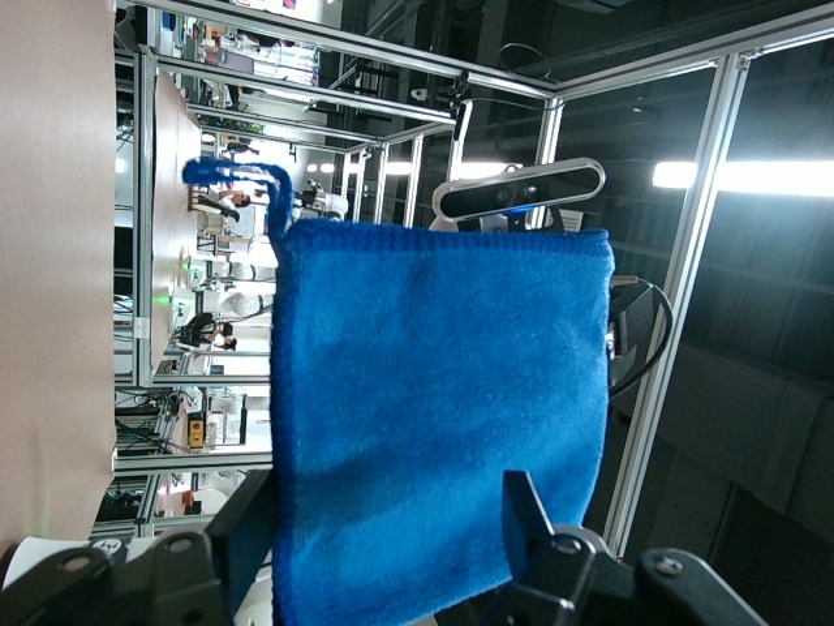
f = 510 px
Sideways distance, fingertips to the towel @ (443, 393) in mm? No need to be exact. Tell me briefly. About 18 mm right.
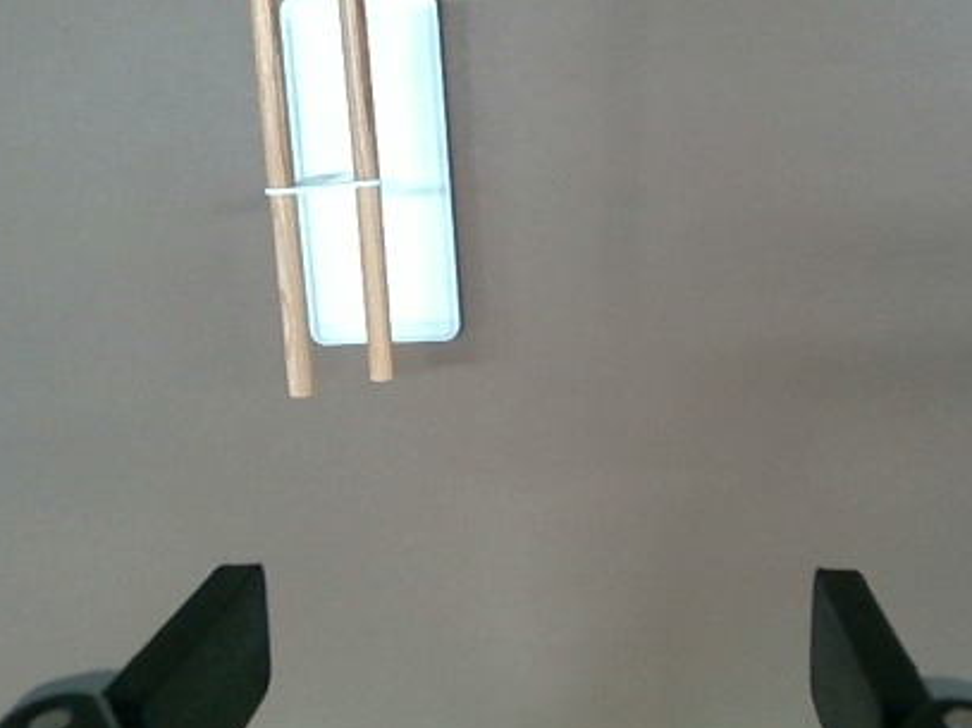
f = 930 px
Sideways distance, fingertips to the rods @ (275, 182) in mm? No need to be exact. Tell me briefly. About 174 mm left.
